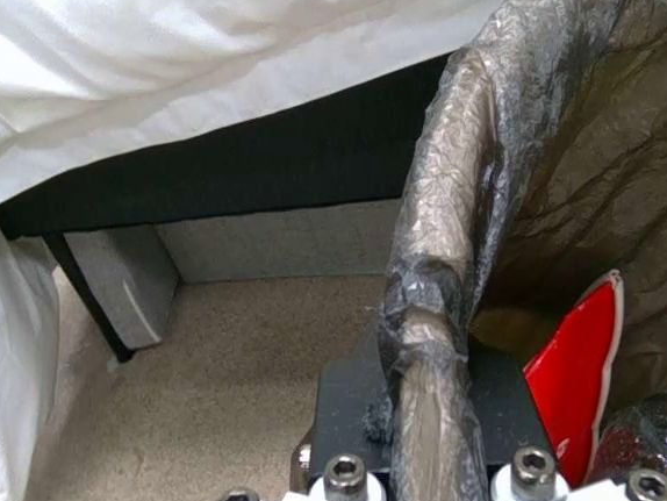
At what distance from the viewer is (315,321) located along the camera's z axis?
0.703m

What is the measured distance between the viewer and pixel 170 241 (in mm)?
760

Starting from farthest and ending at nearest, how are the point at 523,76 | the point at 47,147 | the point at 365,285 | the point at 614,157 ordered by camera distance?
the point at 365,285
the point at 47,147
the point at 614,157
the point at 523,76

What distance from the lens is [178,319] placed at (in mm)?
770

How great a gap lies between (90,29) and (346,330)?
375mm

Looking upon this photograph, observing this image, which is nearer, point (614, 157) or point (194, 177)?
point (614, 157)

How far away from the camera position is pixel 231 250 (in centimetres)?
74.7

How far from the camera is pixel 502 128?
0.447ft

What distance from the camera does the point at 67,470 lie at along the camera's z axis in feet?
2.221

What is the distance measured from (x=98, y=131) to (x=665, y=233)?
0.442m

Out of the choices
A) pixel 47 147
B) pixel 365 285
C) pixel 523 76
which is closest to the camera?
pixel 523 76

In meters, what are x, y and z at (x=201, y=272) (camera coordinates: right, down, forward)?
(-0.176, 0.023, 0.774)

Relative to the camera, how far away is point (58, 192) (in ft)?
2.004

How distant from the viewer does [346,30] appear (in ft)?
1.377

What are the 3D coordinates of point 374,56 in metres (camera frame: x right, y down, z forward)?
(0.032, -0.109, 0.433)

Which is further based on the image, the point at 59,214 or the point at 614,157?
the point at 59,214

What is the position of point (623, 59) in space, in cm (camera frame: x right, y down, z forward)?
(8.7, -4.3, 16.8)

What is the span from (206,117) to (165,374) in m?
0.331

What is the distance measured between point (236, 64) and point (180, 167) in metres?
0.163

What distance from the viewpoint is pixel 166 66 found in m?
0.440

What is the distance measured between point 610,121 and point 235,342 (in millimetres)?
589

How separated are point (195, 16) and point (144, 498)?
404mm

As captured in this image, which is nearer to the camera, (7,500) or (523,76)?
(523,76)
